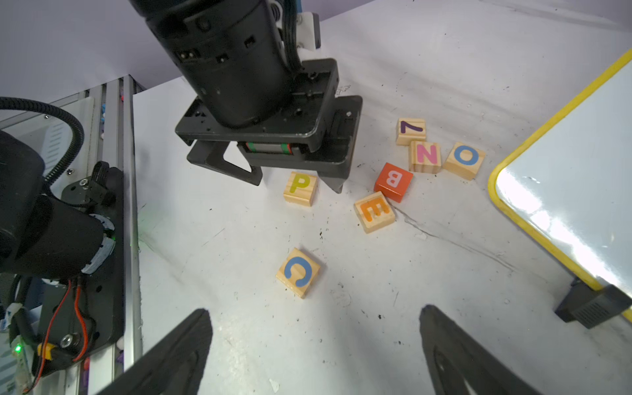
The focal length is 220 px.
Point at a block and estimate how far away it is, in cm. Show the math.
Location: (297, 273)
Edge pixels: (284, 263), (312, 282)
Size in pixels = √((312 − 284)² + (282 − 263)²) = 34 px
Physical size ≈ 3.0 cm
Distance from the camera = focal length × physical size / size in pixels = 220 × 3.0 / 34 = 19.4 cm
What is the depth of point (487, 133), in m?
0.260
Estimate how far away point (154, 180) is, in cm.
28.1
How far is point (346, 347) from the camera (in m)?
0.178
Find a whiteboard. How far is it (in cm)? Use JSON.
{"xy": [565, 185], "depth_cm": 17.4}
